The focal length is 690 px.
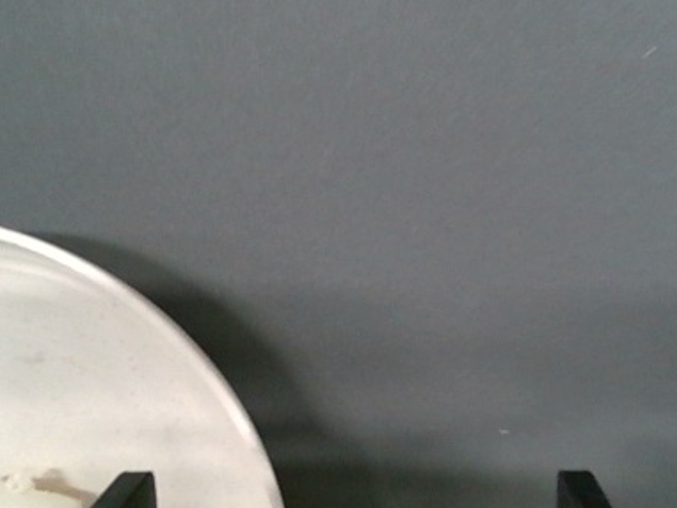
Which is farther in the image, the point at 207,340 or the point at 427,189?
the point at 207,340

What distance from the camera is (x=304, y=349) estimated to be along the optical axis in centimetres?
21.1

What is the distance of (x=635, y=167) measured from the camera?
0.184 meters

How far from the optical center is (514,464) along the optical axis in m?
0.207

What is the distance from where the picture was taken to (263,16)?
194 millimetres

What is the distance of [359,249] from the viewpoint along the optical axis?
0.663 ft

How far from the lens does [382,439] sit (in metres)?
0.213

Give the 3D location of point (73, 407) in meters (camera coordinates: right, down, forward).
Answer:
(-0.082, 0.048, 0.221)

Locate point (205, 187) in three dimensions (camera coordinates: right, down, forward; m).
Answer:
(-0.039, -0.020, 0.207)

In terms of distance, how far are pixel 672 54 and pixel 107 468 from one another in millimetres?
208

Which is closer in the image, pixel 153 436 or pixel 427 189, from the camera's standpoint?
pixel 427 189

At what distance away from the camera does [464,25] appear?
0.605ft

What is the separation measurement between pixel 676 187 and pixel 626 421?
0.231ft

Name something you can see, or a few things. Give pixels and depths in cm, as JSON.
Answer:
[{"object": "plate", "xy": [84, 393], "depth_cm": 21.8}]

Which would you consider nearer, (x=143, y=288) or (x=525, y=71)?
(x=525, y=71)

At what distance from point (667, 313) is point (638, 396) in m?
0.026

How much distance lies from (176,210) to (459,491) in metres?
0.122

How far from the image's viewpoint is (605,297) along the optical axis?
192mm
